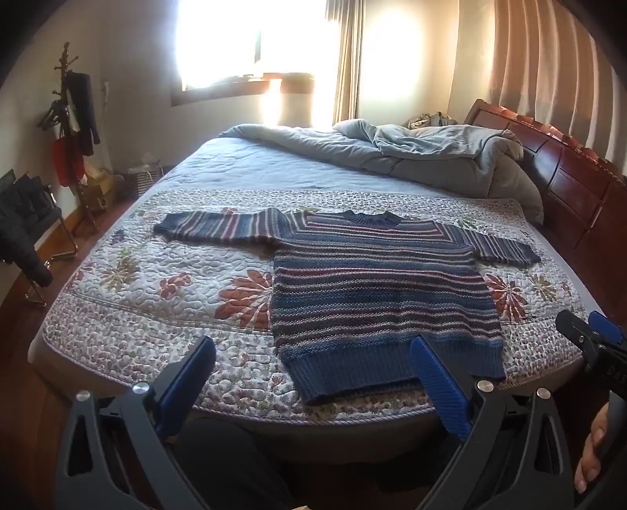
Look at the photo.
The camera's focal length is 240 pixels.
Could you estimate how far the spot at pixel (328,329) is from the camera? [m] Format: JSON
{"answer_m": 0.408}
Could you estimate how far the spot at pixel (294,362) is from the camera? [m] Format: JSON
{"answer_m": 0.357}
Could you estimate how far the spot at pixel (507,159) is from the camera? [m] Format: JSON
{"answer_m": 0.828}
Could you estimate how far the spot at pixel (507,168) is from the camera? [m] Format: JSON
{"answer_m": 0.815}
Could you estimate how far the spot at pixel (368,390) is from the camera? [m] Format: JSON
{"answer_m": 0.330}
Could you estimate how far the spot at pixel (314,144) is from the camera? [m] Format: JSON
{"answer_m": 1.183}
